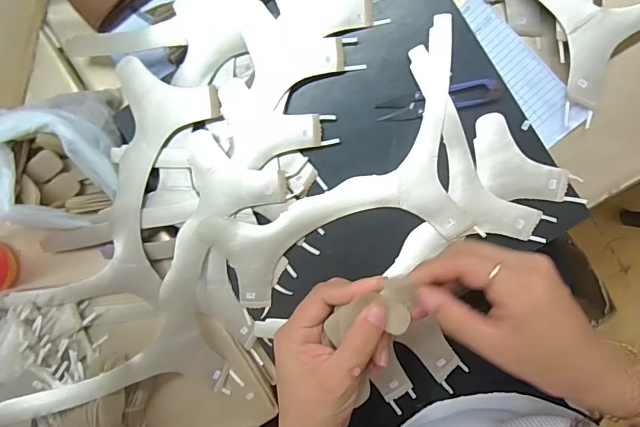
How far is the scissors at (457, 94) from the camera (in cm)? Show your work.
Edges: (379, 115), (502, 89)
True size across the line of sight ≈ 10.4 cm
Apparent size = √((502 - 379)² + (115 - 89)²) = 126 px
Focal length ≈ 430 px
Distance from the camera = focal length × true size / apparent size = 430 × 10.4 / 126 = 35.5 cm
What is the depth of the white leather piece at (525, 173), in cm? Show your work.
Edges: (476, 120), (571, 199)
True size across the line of sight ≈ 10.5 cm
Apparent size = √((571 - 476)² + (199 - 120)²) = 124 px
Distance from the camera = focal length × true size / apparent size = 430 × 10.5 / 124 = 36.4 cm
